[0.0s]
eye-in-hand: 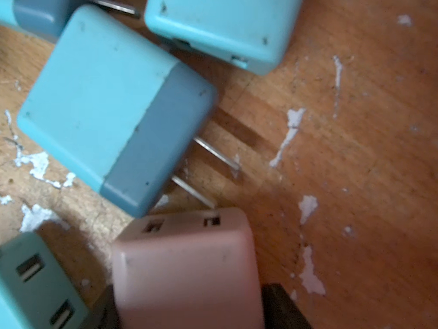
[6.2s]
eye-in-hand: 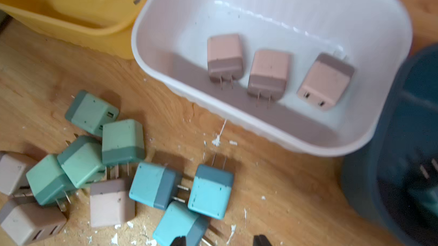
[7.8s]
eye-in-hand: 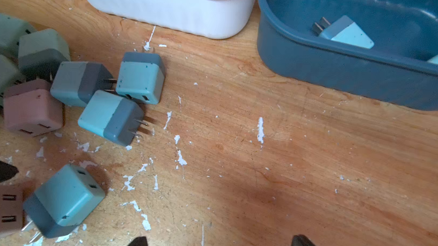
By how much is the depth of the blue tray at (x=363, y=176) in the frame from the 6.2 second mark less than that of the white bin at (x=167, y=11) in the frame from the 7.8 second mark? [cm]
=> 6.2
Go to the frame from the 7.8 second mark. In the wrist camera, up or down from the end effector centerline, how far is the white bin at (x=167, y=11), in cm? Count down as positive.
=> -12.1
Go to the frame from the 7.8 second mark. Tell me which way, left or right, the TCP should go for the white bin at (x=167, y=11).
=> left
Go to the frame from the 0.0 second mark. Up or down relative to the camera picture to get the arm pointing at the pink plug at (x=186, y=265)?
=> up
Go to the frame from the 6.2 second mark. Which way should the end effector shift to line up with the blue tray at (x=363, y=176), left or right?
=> right
